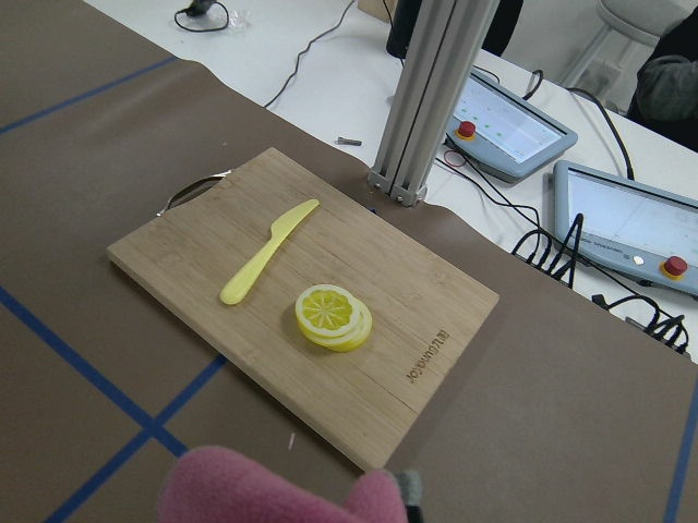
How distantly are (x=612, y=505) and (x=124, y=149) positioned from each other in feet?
2.049

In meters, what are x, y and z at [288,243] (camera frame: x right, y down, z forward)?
(-0.065, -0.017, 0.533)

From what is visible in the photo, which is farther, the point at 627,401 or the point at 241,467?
the point at 627,401

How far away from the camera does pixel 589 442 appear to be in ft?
1.528

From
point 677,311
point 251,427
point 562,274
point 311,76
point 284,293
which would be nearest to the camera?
point 251,427

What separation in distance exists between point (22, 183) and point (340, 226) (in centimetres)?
34.6

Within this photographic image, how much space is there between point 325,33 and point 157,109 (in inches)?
22.30

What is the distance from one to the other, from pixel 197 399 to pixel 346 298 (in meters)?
0.158

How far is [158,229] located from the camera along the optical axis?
0.514 m

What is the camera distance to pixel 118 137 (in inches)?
24.12

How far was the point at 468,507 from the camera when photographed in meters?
0.409

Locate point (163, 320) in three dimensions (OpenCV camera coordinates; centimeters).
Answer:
(-17.3, 5.7, 46.7)

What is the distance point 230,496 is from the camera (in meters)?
0.155

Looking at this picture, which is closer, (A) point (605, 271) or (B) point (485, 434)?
(B) point (485, 434)

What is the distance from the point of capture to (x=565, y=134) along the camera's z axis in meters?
0.939

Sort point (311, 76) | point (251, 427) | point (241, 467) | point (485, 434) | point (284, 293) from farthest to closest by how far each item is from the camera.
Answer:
point (311, 76), point (284, 293), point (485, 434), point (251, 427), point (241, 467)

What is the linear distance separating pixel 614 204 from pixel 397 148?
0.463m

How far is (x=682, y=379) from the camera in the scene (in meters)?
0.532

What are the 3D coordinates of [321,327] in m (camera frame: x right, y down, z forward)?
(-0.026, 0.061, 0.452)

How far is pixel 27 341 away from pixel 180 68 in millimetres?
456

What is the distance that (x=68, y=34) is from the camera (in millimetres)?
735

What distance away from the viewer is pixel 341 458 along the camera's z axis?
416mm

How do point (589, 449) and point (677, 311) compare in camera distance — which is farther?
point (677, 311)
